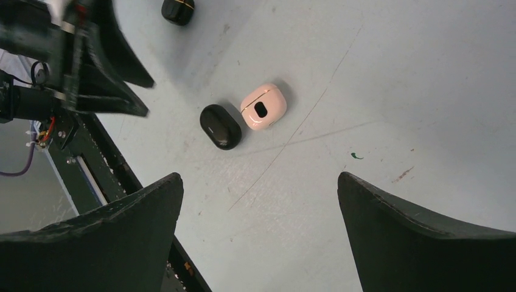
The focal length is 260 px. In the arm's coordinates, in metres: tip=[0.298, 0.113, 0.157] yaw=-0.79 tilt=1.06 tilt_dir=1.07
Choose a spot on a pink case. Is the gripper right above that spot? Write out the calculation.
Pink case: pixel (266, 98)
Spot straight below the gripper: (323, 176)
Error right in the image ≈ -0.055 m
Error up in the image ≈ 0.087 m
Image right, in the arm's axes = (cos(yaw), sin(yaw)) = (cos(-0.79), sin(-0.79)) = (0.704, -0.710)
Image up, in the arm's axes = (-sin(yaw), cos(yaw)) = (0.710, 0.704)
Move = error right · image right + error up · image up = -0.055 · (0.704, -0.710) + 0.087 · (0.710, 0.704) = (0.023, 0.100) m
Target = tip + move = (0.298, 0.113) + (0.023, 0.100) = (0.321, 0.213) m
Distance to move = √(0.023² + 0.100²) = 0.103 m
Lined up (within 0.02 m)? 0.103 ≥ 0.02, so no
